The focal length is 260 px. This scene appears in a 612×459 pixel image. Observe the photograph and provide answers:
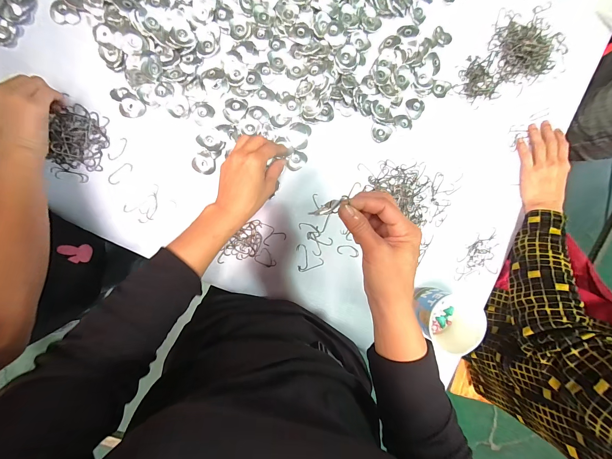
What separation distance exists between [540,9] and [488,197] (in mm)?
364

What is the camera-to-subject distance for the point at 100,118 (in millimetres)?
402

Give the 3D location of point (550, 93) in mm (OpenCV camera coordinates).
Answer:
(464, -257, 498)

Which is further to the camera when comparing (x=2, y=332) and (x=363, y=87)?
(x=363, y=87)

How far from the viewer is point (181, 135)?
16.28 inches

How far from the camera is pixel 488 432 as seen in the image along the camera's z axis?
1.50 metres

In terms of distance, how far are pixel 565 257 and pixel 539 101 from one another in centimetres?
29.7

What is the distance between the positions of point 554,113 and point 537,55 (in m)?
0.11

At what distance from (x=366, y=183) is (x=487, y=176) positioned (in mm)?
237

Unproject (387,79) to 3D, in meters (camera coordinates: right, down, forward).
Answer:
(0.139, -0.255, 0.448)

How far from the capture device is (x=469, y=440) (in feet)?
4.91

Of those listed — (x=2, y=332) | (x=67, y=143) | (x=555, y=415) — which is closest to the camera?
(x=2, y=332)

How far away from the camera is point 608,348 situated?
1.110 feet

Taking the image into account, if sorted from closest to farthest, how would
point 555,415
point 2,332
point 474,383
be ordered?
point 2,332 < point 555,415 < point 474,383

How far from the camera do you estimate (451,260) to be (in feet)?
1.58

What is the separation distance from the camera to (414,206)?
466 mm

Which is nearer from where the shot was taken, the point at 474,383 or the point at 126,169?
the point at 126,169

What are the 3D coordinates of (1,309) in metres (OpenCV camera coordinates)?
(-0.272, 0.071, 0.235)

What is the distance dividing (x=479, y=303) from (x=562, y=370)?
137 millimetres

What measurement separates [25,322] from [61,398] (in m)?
0.11

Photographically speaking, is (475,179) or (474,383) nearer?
(475,179)

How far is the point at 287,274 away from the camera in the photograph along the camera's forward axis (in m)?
0.44

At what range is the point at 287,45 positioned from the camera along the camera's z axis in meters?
0.43
